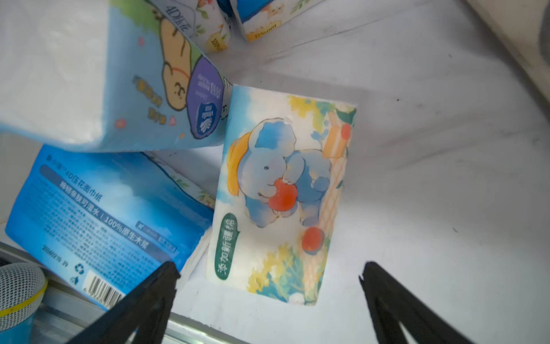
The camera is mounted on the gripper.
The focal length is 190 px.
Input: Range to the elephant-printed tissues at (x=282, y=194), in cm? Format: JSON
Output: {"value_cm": 13.1}
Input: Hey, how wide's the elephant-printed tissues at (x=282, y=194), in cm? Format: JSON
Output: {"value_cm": 8.3}
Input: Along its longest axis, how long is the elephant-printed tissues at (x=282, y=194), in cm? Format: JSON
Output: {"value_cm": 13.1}
